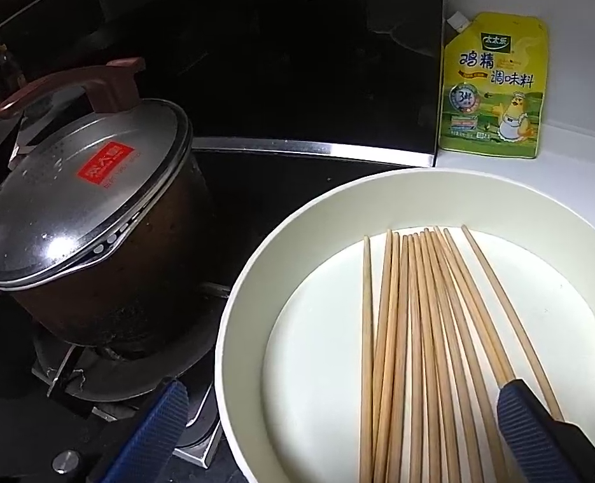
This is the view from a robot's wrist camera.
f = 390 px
Of the wide cream dish at (590, 281) and the lidded pot at (90, 228), the one with the larger depth is the wide cream dish.
distance from the lidded pot at (90, 228) to point (278, 205) is roughly 244 millimeters
The depth of point (321, 4) is 343 millimeters.
The camera is separated from point (42, 245) by 190 millimeters.
The camera sees point (278, 205) at a depth of 417 millimeters.
Between point (317, 79) and point (263, 143), the one lying at greater depth is point (263, 143).
From where the picture was taken, point (211, 94) is about 476 millimeters away.
The camera sees point (153, 42) at a depth of 443 millimeters.
